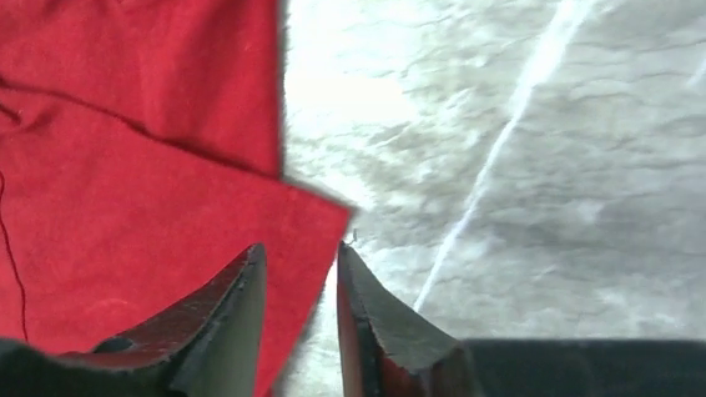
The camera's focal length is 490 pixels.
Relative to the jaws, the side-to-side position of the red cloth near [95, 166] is 9.7 cm to the left.
